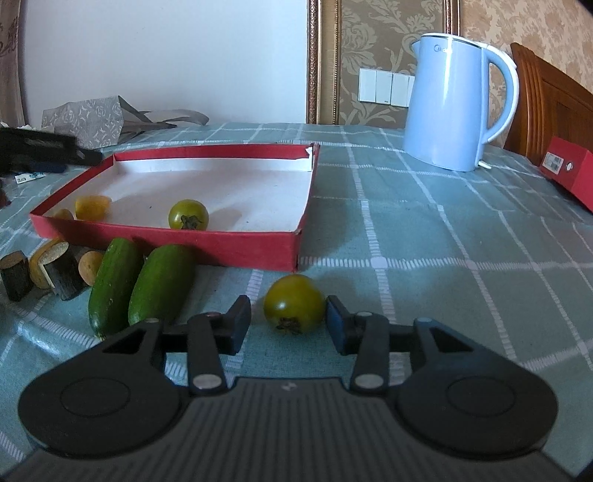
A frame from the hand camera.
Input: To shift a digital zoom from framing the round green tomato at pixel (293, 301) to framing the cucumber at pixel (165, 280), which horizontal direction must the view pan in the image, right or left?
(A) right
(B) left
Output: B
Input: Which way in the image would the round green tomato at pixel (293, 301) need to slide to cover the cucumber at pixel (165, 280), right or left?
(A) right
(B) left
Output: B
